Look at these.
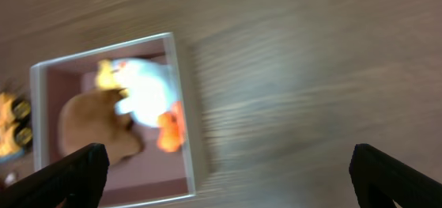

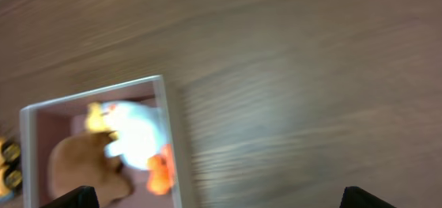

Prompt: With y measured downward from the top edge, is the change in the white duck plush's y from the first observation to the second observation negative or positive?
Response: Positive

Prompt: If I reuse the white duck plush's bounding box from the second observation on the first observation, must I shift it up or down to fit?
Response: Up

